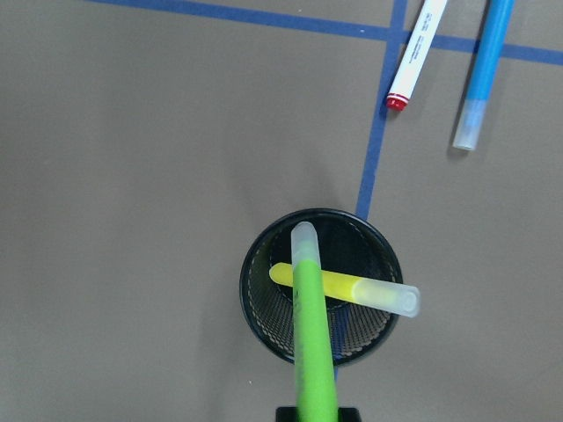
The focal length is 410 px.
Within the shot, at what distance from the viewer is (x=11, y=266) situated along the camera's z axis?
1.115ft

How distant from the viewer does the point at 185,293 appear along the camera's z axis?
32.8 cm

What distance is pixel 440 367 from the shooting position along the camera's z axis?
31.5 cm

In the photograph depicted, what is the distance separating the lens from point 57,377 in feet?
1.119

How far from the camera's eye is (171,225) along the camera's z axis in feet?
1.072

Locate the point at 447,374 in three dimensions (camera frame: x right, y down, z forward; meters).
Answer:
(0.129, 0.128, 0.315)

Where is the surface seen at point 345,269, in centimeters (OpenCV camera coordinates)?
(4.9, 4.6, 31.0)

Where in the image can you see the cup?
(256, 272)

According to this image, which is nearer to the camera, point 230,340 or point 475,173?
point 475,173

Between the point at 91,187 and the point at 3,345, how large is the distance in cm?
15.8

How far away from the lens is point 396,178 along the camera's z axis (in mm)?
311

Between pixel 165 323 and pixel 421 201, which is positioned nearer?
pixel 421 201

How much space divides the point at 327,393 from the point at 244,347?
198 millimetres

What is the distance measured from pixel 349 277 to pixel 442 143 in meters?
0.145

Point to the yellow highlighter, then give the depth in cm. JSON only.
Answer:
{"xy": [345, 287], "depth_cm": 22.3}

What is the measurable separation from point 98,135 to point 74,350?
7.08 inches

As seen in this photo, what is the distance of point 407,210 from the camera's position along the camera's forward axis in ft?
1.022

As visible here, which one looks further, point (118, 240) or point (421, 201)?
point (118, 240)

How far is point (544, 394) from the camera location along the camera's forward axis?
0.309m
